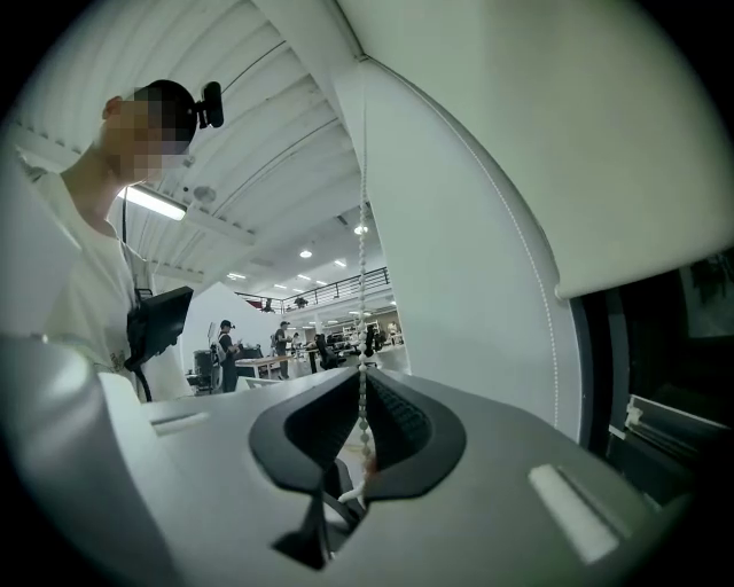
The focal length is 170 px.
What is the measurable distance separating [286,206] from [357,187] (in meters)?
0.875

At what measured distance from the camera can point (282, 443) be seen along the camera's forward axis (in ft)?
0.133

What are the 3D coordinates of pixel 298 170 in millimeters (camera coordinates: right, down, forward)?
(-632, -1140, 1400)

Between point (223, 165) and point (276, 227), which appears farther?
point (276, 227)

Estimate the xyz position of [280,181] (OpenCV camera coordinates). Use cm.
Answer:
(-84.7, -108.2, 146.7)

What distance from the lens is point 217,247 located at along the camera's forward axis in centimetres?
209.7

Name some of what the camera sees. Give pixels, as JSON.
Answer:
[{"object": "bead chain", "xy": [362, 287]}]

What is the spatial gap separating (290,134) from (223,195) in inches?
38.60

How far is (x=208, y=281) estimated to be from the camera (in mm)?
2540

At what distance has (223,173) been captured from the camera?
1.143m

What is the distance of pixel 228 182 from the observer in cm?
126.3

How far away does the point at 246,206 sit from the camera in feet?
5.373

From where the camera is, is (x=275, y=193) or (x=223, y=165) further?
(x=275, y=193)

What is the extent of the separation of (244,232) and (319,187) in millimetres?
1212

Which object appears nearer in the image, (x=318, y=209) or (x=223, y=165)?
(x=223, y=165)

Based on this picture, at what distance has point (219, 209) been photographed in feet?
4.977

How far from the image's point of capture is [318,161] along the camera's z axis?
135.4cm

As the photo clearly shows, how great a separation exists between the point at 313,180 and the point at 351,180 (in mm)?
394
